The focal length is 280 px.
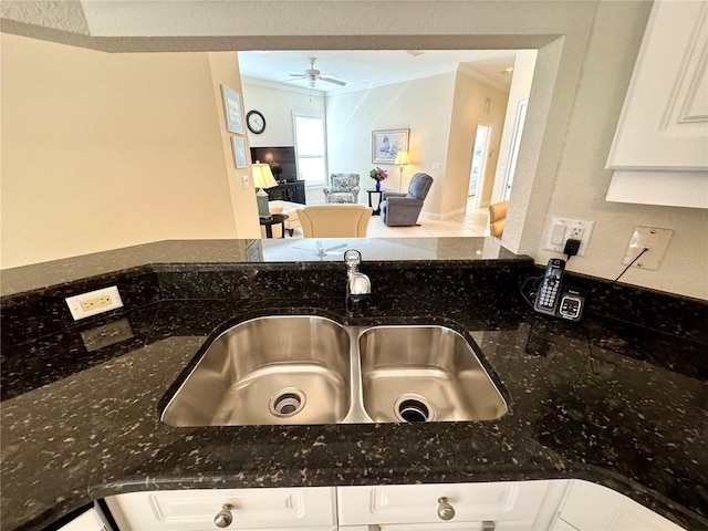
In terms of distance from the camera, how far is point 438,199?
19.4ft

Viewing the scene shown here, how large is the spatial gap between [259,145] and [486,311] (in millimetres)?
6574

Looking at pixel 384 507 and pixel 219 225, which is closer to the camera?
pixel 384 507

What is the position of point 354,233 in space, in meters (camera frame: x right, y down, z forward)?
(0.01, -0.31, 2.77)

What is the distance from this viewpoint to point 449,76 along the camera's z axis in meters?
5.19

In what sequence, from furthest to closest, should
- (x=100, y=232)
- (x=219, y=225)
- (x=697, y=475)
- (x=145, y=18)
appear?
(x=219, y=225)
(x=100, y=232)
(x=145, y=18)
(x=697, y=475)

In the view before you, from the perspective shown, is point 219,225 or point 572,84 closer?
point 572,84

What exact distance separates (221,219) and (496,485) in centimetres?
267

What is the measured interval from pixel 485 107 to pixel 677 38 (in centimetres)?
668

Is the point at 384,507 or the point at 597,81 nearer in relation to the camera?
the point at 384,507

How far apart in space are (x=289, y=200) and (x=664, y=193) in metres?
6.68

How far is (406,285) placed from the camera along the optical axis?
1.02 m

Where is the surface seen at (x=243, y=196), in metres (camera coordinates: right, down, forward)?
(-1.12, -0.71, 2.86)

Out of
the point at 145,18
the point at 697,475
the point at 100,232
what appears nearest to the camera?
the point at 697,475

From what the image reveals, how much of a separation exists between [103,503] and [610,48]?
149cm

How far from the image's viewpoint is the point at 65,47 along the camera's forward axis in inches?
66.8

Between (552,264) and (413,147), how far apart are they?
19.1ft

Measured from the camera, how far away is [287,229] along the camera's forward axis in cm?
482

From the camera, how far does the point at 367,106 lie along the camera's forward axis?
6543 mm

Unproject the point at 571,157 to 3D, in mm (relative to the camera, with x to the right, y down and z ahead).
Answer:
(639, -317, 822)

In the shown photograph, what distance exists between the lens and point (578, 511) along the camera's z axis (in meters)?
0.53

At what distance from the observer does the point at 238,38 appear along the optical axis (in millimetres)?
744

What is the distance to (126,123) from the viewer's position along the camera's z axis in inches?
77.4
